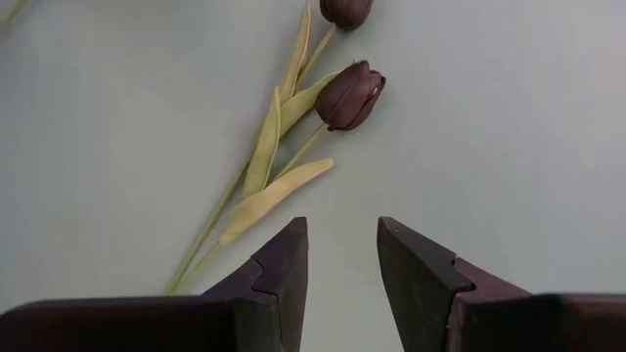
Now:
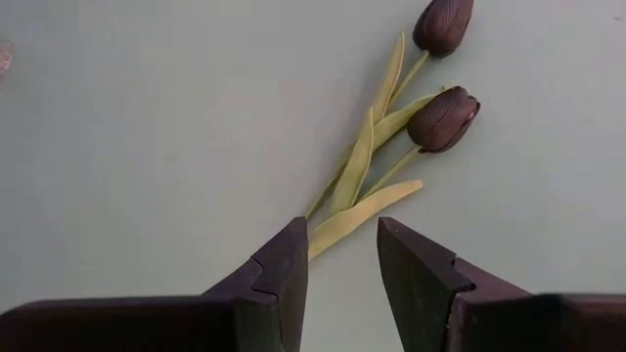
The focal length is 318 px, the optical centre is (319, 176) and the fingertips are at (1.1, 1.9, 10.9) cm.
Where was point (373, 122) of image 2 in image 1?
[279, 103]
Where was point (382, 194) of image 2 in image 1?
[294, 174]
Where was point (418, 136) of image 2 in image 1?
[323, 114]
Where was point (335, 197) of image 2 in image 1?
[247, 180]
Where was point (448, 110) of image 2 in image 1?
[349, 86]
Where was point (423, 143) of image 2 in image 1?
[328, 121]
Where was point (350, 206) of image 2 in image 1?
[262, 188]
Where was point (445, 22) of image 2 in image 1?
out of view
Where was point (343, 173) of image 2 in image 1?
[253, 156]
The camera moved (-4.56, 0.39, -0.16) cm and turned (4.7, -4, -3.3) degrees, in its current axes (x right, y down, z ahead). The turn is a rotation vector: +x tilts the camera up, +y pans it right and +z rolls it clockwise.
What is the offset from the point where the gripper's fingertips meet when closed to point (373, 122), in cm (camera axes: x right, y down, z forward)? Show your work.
Same point in image 1: (279, 103)
Lens distortion: small
With the camera's turn undone = (279, 103) rotated by (-4.7, 4, 3.3) degrees = (305, 129)
Disparity in x = 305 - 373 = -68 px
Pixels from centre = 305 - 319 = -14 px
Depth = (focal length * move right - pixels from centre * move ahead) / disparity = (318 * (-4.56) - (-14) * (-0.16)) / (-68) = (-1450.08 - 2.24) / (-68) = -1452.32 / (-68) = 21.4 cm
Right of the camera = (x - centre x) * depth / focal length = (373 - 319) * 21.4 / 318 = 3.6 cm
Down from the camera = (y - centre y) * depth / focal length = (122 - 176) * 21.4 / 318 = -3.6 cm
Offset = (right, down, depth) - fingertips = (3.6, -3.6, 21.4) - (1.1, 1.9, 10.9) = (2.5, -5.5, 10.5) cm
Between the fingers? no
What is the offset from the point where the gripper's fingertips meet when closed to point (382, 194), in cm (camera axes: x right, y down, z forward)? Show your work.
Same point in image 1: (294, 174)
Lens distortion: small
With the camera's turn undone = (294, 174) rotated by (-4.7, 4, 3.3) degrees = (316, 199)
Disparity in x = 316 - 382 = -66 px
Pixels from centre = 316 - 319 = -3 px
Depth = (focal length * move right - pixels from centre * move ahead) / disparity = (318 * (-4.56) - (-3) * (-0.16)) / (-66) = (-1450.08 - 0.48) / (-66) = -1450.56 / (-66) = 22.0 cm
Right of the camera = (x - centre x) * depth / focal length = (382 - 319) * 22.0 / 318 = 4.4 cm
Down from the camera = (y - centre y) * depth / focal length = (194 - 176) * 22.0 / 318 = 1.2 cm
Offset = (right, down, depth) - fingertips = (4.4, 1.2, 22.0) - (1.1, 1.9, 10.9) = (3.3, -0.7, 11.1) cm
Between the fingers? no
